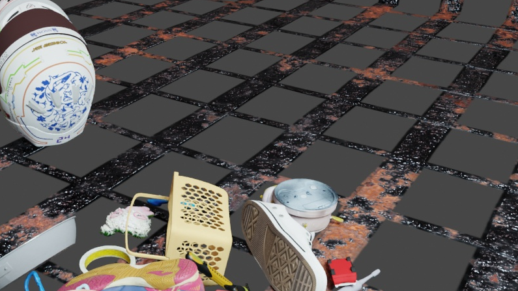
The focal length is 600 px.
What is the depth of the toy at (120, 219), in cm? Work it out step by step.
Endpoints: (100, 226), (150, 229)
Physical size: about 9.3 cm
Size in pixels = sqrt((150 - 100)^2 + (229 - 226)^2) = 50 px
Depth = focal length * physical size / size in pixels = 600 * 9.3 / 50 = 111.6 cm
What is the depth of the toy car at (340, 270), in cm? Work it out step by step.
Endpoints: (338, 258), (346, 286)
Physical size: about 4.7 cm
Size in pixels = sqrt((346 - 338)^2 + (286 - 258)^2) = 29 px
Depth = focal length * physical size / size in pixels = 600 * 4.7 / 29 = 97.2 cm
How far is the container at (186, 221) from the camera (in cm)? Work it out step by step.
Endpoints: (127, 248), (231, 248)
Physical size: about 17.4 cm
Size in pixels = 231 - 127 = 104 px
Depth = focal length * physical size / size in pixels = 600 * 17.4 / 104 = 100.4 cm
